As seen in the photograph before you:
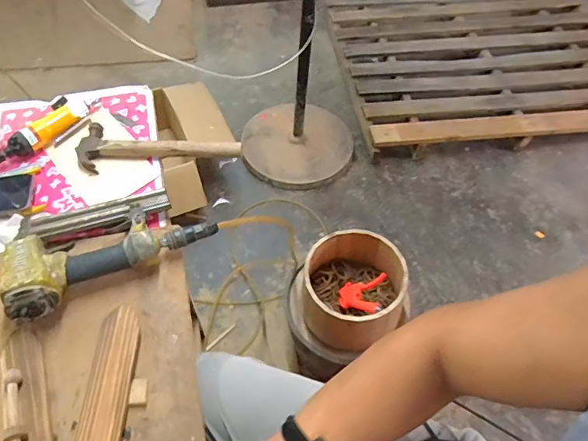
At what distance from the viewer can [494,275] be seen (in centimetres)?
131.7

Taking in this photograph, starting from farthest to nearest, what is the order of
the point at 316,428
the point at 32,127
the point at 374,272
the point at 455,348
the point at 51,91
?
1. the point at 51,91
2. the point at 374,272
3. the point at 32,127
4. the point at 316,428
5. the point at 455,348

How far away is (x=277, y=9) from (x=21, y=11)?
1.005m

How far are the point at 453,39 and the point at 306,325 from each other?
54.30 inches

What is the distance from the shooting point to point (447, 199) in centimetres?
145.3

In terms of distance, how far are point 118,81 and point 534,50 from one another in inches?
60.10

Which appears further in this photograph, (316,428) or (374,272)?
(374,272)

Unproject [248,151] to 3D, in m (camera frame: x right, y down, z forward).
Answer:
(-0.155, -0.231, 1.497)

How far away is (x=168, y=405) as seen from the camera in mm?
516

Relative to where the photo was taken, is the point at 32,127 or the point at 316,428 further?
the point at 32,127

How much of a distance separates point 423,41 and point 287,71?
557 mm

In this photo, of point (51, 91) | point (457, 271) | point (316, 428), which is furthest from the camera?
point (51, 91)

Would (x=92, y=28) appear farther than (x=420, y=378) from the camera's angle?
Yes

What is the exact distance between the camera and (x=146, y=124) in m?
0.765

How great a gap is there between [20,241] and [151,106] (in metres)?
0.340

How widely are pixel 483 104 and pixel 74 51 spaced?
5.088 feet

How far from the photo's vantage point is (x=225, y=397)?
1.809 feet

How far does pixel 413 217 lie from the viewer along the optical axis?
55.29 inches

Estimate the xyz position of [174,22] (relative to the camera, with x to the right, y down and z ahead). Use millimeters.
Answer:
(-448, -739, 1649)

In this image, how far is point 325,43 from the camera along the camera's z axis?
1.778 meters

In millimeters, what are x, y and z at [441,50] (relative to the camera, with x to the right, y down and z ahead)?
(570, -658, 1772)

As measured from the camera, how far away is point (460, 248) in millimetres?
1371

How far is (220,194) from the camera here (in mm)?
1475
